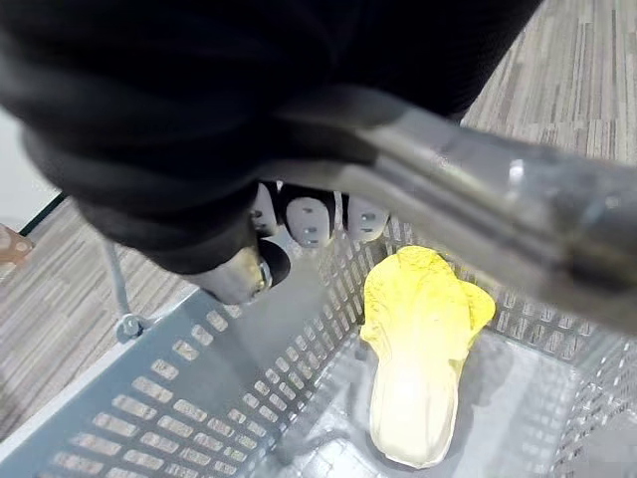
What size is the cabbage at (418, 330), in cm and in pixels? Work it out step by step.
True span ≈ 17.4 cm
Edge pixels: (378, 448), (443, 258)
Span in the image = √((443 − 378)² + (448 − 258)²) = 201 px
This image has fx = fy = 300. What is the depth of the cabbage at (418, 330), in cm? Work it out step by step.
Depth = focal length × true span / span in the image = 300 × 17.4 / 201 = 26.0 cm
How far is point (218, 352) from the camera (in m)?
0.206
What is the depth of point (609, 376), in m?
0.209
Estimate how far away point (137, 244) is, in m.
0.066
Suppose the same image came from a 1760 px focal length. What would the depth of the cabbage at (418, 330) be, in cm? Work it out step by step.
Depth = focal length × true span / span in the image = 1760 × 17.4 / 201 = 152.4 cm
